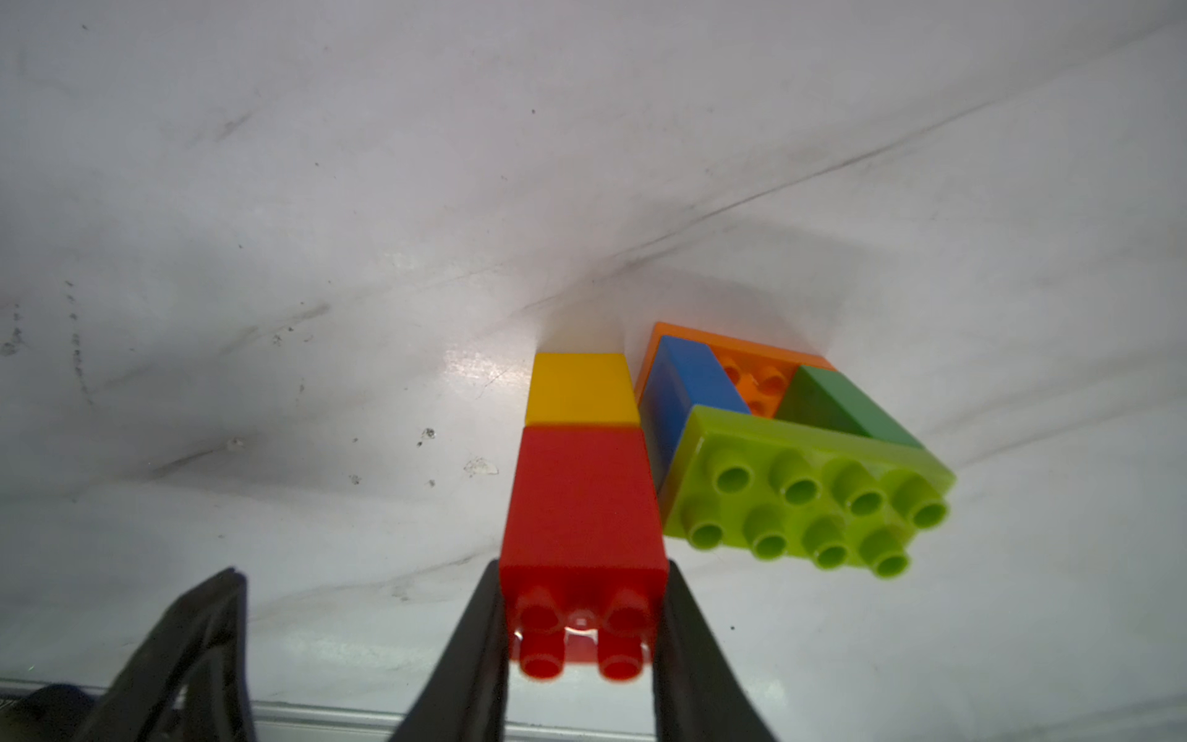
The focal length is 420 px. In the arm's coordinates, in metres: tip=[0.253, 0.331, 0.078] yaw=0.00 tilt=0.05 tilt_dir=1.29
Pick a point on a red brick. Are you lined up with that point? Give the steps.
Red brick: at (585, 500)
Going straight down, the gripper lands at: (582, 592)
Offset right in the image ≈ 0.000 m
Offset up in the image ≈ 0.025 m
Image right, in the arm's axes = (cos(yaw), sin(yaw)) = (cos(0.00), sin(0.00)) = (1.000, 0.000)
Image up, in the arm's axes = (-sin(yaw), cos(yaw)) = (0.000, 1.000)
Move = offset right × image right + offset up × image up = 0.000 × (1.000, 0.000) + 0.025 × (0.000, 1.000) = (0.000, 0.025) m
New position = tip + move = (0.253, 0.331) + (0.000, 0.025) = (0.253, 0.356) m
Distance to move = √(0.000² + 0.025²) = 0.025 m
Lined up (within 0.02 m)? 0.025 ≥ 0.02, so no
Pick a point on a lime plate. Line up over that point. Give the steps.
Lime plate: at (810, 495)
Going straight down, the gripper lands at: (582, 592)
Offset right in the image ≈ 0.051 m
Offset up in the image ≈ 0.021 m
Image right, in the arm's axes = (cos(yaw), sin(yaw)) = (cos(0.00), sin(0.00)) = (1.000, 0.000)
Image up, in the arm's axes = (-sin(yaw), cos(yaw)) = (0.000, 1.000)
Move = offset right × image right + offset up × image up = 0.051 × (1.000, 0.000) + 0.021 × (0.000, 1.000) = (0.051, 0.021) m
New position = tip + move = (0.253, 0.331) + (0.051, 0.021) = (0.304, 0.352) m
Distance to move = √(0.051² + 0.021²) = 0.055 m
Already lined up (within 0.02 m)? 0.055 ≥ 0.02, so no
